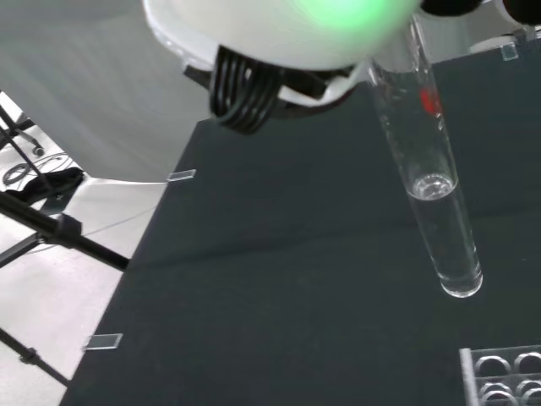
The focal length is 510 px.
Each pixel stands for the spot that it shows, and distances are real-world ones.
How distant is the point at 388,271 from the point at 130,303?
30.5 centimetres

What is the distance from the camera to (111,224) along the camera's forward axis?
2066 millimetres

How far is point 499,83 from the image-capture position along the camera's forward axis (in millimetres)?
684

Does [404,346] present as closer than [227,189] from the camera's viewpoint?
Yes

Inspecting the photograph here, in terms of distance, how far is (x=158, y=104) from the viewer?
1696mm

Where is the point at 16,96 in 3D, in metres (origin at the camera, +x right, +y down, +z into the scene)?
(-0.880, -0.371, 1.790)

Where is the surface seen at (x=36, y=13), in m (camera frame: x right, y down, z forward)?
(-0.669, -0.539, 1.477)

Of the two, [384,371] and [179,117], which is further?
[179,117]

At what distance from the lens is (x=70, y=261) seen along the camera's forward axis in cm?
214.2

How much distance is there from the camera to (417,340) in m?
0.45

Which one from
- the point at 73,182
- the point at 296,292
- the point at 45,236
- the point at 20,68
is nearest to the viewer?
the point at 296,292

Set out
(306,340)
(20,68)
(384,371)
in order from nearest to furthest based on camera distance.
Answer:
(384,371) → (306,340) → (20,68)

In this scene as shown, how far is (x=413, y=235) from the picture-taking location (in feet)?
1.77

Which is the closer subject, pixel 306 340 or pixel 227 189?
pixel 306 340

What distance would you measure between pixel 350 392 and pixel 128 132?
1577 mm

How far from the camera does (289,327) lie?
0.51 metres

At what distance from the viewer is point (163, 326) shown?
56.9cm

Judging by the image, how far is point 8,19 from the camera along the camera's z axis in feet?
4.93

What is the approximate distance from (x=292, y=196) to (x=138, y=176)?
1.51 meters

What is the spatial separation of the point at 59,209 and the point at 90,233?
0.33 m

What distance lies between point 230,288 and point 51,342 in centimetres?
147.6

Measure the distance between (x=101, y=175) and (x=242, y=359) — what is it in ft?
5.77

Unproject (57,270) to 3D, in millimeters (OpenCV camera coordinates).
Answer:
(-878, 272, 2126)
